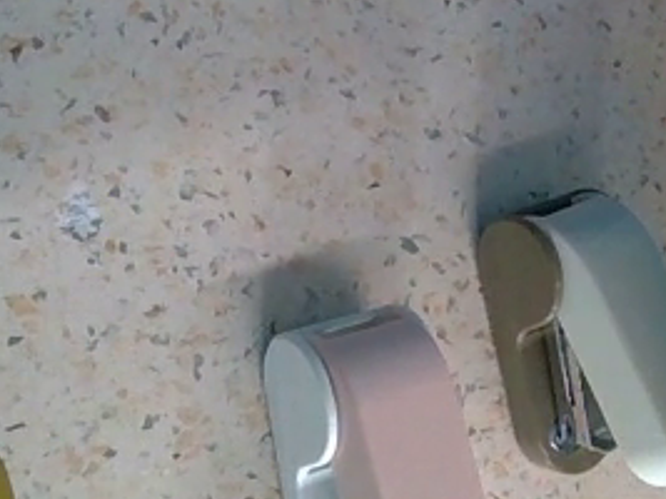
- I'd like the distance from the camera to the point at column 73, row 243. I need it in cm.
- Approx. 18.3cm.
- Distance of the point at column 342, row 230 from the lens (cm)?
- Approx. 21.0cm.
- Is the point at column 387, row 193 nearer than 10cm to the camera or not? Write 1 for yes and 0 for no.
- 0
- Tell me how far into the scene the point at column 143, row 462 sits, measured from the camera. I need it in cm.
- Approx. 19.0cm.
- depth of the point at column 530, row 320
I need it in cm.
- Approx. 21.4cm.
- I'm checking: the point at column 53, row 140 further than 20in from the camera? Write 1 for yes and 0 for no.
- 0
